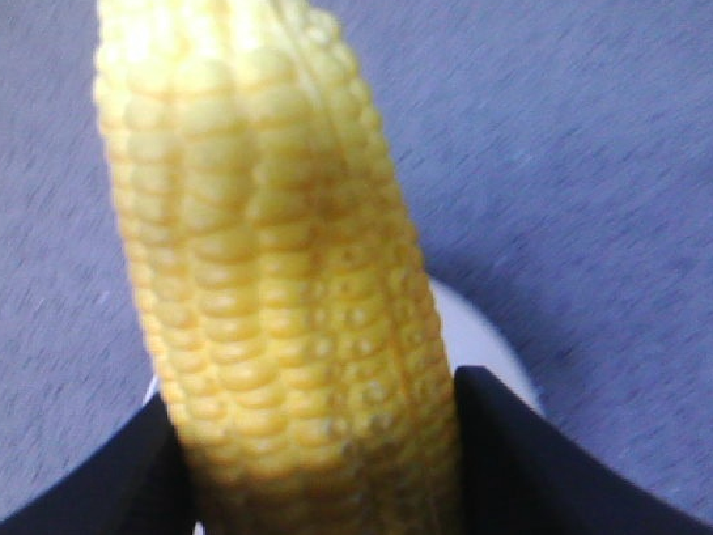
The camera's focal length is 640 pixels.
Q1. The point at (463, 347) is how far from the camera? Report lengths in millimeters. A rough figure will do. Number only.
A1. 312

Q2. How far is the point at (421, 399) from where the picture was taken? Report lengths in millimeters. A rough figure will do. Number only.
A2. 99

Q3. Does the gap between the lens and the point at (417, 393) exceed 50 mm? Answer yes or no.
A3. Yes

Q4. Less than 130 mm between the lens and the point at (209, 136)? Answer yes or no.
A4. Yes

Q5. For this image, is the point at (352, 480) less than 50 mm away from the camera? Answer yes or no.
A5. No

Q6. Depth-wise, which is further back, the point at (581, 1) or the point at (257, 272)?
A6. point at (581, 1)

